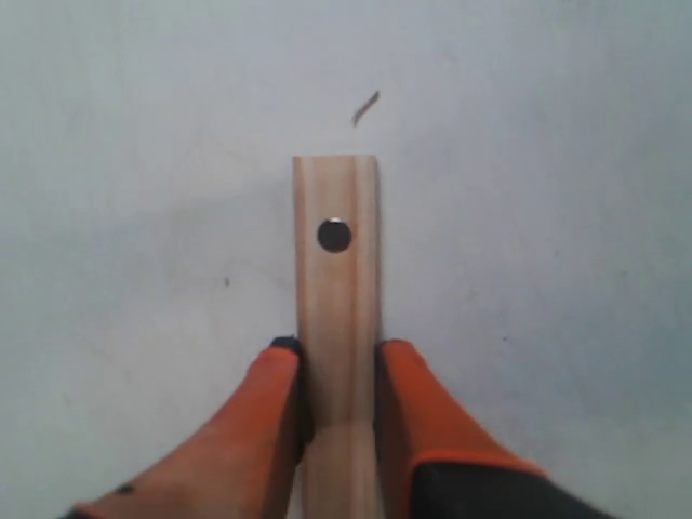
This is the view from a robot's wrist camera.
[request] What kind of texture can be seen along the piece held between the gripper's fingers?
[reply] It has light wood grain running along its length.
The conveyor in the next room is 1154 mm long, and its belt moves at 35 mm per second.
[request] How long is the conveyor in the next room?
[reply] The conveyor in the next room is 1154 mm long.
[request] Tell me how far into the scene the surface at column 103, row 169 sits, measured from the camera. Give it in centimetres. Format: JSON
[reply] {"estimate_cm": 13.0}
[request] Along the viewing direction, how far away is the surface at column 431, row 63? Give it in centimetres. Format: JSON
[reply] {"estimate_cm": 11.5}
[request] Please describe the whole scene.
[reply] A flat, light wooden strip lies between two orange and black gripper fingers, with a dark round spot near its far end. Behind it is a pale surface with a few small specks and one short dark sliver beyond the end of the strip.
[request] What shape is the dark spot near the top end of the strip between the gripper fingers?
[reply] The dark spot is round.
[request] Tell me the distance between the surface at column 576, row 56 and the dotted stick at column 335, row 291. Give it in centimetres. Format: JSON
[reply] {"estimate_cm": 7.1}
